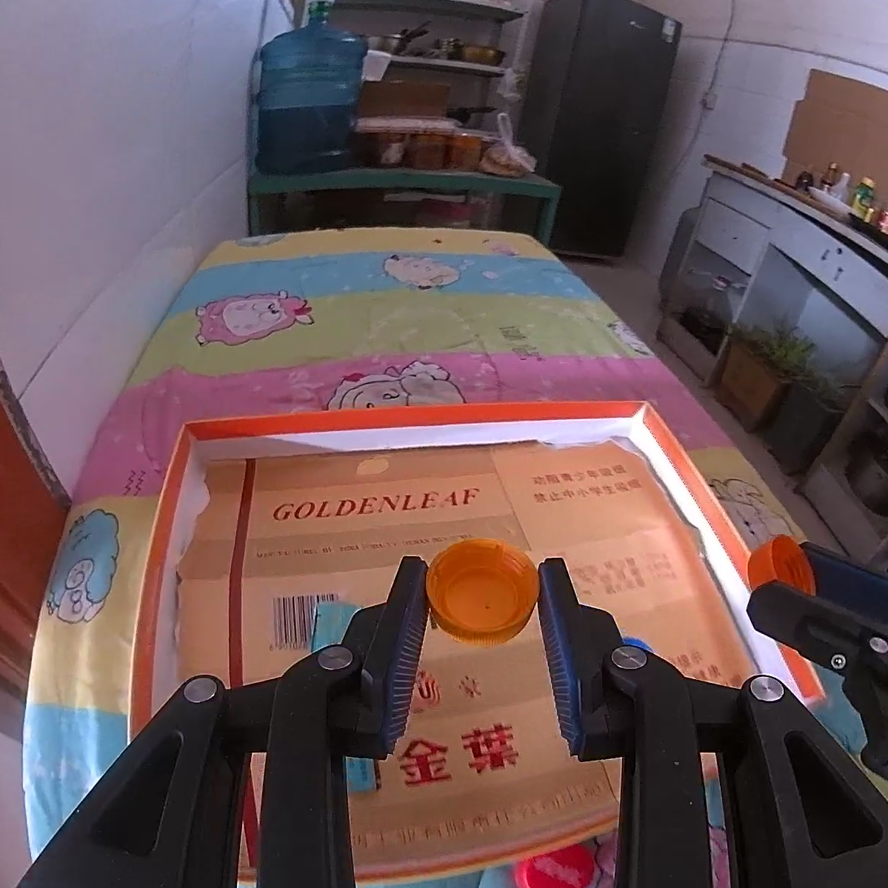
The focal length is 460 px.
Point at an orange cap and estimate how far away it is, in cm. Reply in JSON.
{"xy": [484, 584], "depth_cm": 12.3}
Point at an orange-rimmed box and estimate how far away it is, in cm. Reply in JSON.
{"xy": [570, 801], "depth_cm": 14.6}
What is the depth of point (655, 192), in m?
2.072
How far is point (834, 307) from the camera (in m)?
1.164
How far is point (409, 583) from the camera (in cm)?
11.0
